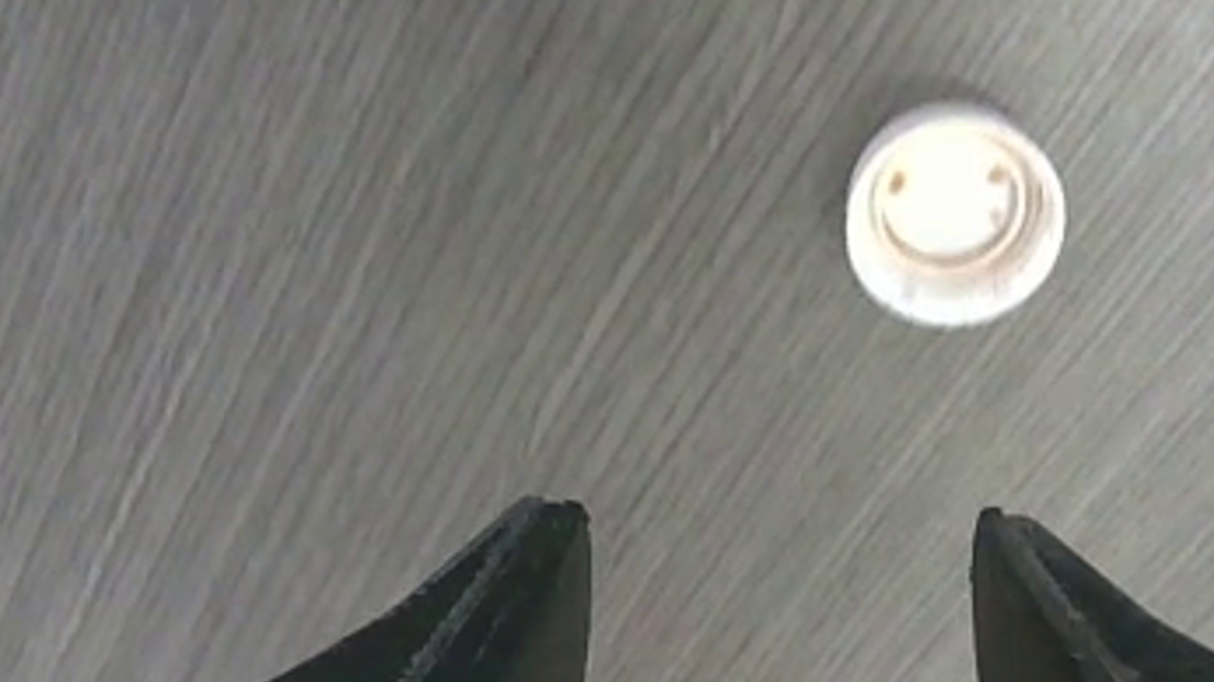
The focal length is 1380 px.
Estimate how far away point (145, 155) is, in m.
0.199
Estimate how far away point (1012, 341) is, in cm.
21.3
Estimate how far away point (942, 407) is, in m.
0.218
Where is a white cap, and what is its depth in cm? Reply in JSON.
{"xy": [956, 215], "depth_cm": 20.1}
